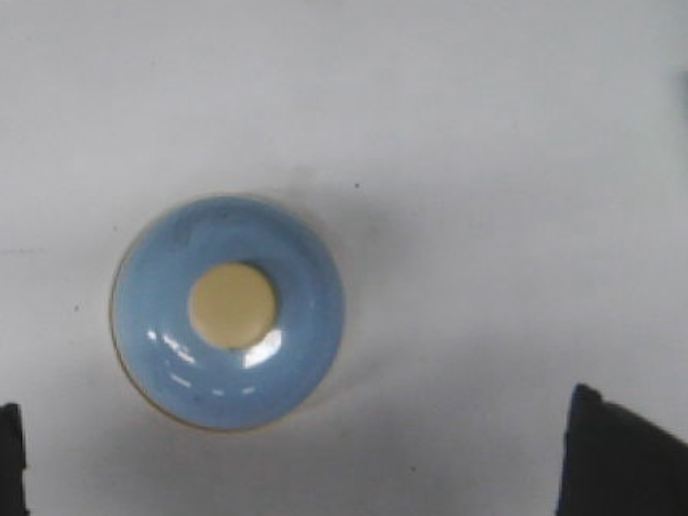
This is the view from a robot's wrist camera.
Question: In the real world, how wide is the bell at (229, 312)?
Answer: 60 millimeters

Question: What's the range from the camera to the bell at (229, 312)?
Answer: 186 millimeters

